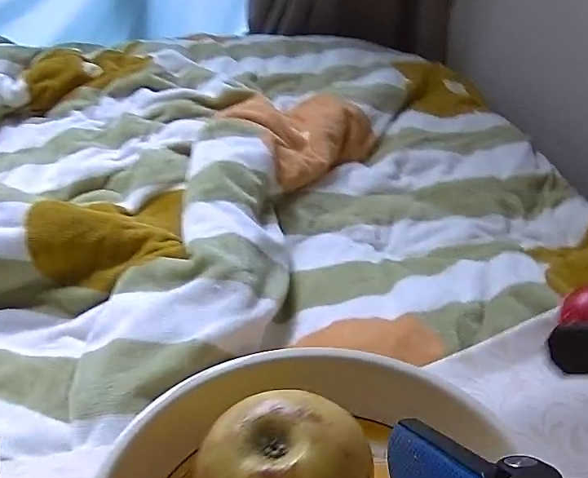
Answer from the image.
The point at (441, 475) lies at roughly 11 cm from the camera.
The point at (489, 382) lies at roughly 33 cm from the camera.
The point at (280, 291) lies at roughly 58 cm from the camera.
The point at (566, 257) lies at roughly 66 cm from the camera.
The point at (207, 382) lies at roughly 26 cm from the camera.
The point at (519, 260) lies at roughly 64 cm from the camera.
